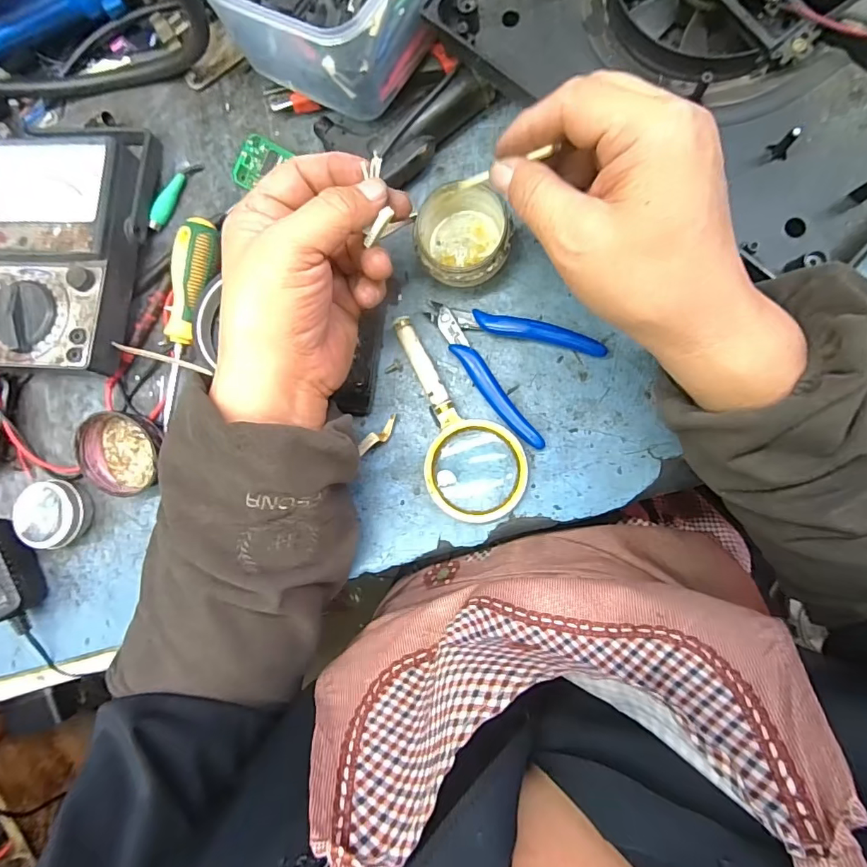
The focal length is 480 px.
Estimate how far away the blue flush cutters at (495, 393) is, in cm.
32.9
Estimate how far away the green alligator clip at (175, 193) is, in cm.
36.9
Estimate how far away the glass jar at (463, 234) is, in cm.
32.1
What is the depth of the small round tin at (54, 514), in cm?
36.7
